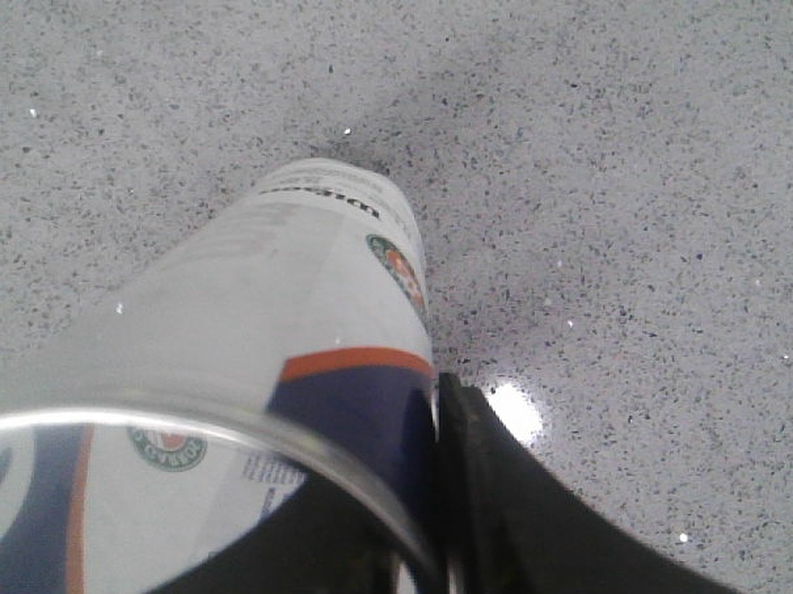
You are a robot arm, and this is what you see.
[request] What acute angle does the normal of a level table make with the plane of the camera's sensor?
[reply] Around 85 degrees.
